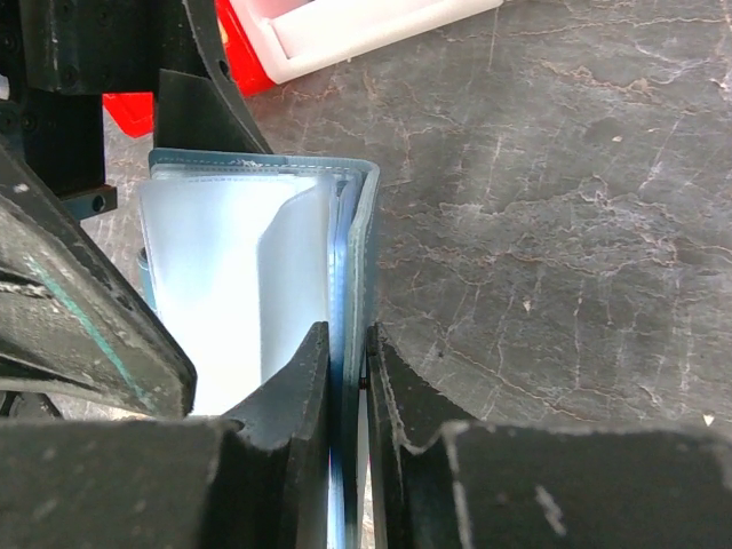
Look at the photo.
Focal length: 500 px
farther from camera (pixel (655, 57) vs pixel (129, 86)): pixel (655, 57)
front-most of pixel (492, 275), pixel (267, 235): pixel (267, 235)
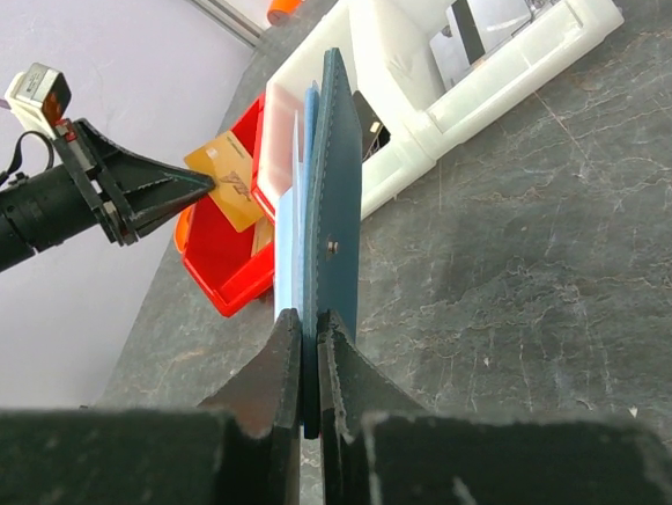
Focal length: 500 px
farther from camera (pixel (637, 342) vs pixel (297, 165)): pixel (637, 342)
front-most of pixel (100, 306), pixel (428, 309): pixel (428, 309)
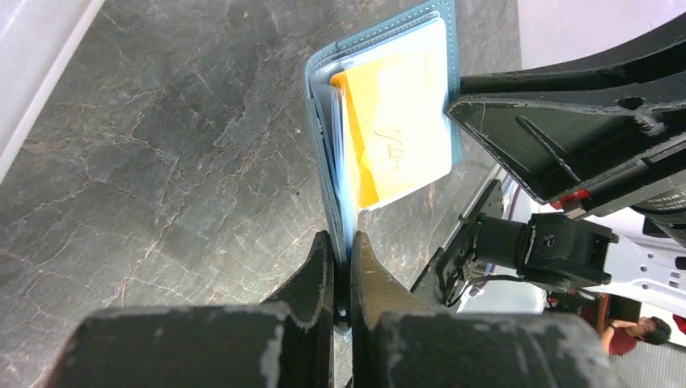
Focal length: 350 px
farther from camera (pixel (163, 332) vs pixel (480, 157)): pixel (480, 157)
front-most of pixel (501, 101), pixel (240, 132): pixel (501, 101)
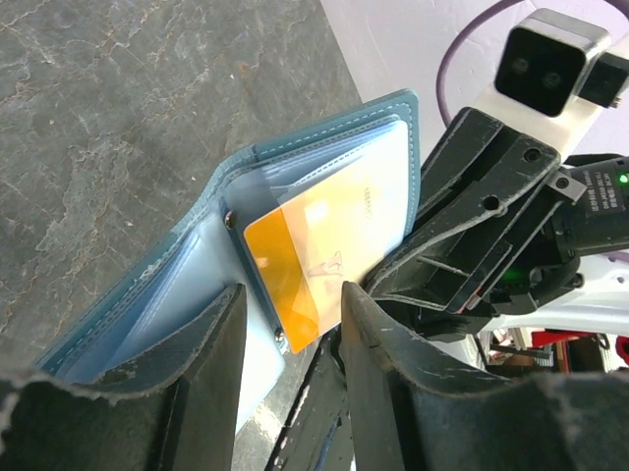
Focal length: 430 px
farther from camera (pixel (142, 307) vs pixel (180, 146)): pixel (180, 146)
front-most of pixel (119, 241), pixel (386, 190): pixel (386, 190)
